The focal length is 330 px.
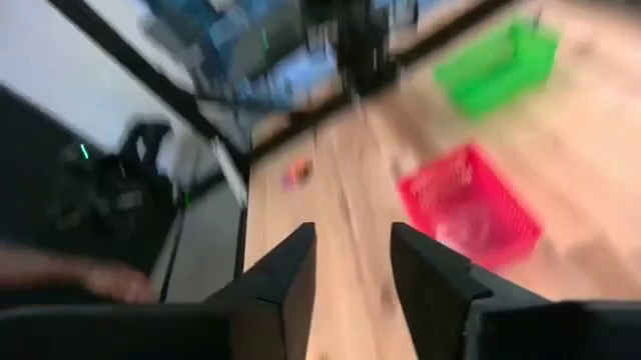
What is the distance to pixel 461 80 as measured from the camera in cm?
56.8

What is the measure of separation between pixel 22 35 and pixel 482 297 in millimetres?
3221

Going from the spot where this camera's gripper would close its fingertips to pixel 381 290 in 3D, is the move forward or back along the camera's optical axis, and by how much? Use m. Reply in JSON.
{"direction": "forward", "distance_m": 0.308}

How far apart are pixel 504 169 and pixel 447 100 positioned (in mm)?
190

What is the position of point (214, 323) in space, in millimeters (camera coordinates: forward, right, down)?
(34, -12, 15)

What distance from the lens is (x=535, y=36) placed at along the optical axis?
49.9 centimetres

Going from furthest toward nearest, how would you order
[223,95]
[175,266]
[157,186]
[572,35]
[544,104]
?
[175,266] → [157,186] → [223,95] → [572,35] → [544,104]

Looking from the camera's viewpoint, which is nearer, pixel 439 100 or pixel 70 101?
pixel 439 100

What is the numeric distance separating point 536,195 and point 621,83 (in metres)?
0.190

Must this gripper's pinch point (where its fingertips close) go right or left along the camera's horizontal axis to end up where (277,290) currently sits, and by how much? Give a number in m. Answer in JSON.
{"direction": "left", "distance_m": 0.020}

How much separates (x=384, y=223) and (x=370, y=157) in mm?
151

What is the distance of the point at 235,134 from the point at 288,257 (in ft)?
2.440

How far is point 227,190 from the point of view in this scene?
2.625 ft

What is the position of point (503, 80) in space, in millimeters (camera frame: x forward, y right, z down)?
(473, 259, -146)

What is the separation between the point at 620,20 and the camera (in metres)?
0.467

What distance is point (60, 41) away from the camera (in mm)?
2458

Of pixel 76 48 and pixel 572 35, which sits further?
pixel 76 48

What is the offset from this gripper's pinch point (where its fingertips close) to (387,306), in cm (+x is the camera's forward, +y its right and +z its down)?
(29.1, 6.4, 13.9)

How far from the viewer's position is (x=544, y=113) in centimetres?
44.3

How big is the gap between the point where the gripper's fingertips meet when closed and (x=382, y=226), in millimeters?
381

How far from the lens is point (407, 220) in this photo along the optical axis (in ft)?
1.514

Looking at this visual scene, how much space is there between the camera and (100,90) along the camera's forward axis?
2.619 metres

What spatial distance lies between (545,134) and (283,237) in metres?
0.431

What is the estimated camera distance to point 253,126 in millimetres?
892

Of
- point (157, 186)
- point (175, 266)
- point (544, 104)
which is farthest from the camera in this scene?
point (175, 266)

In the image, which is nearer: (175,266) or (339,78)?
(339,78)

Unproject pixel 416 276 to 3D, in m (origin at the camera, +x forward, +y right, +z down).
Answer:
(0.082, 0.023, 0.025)
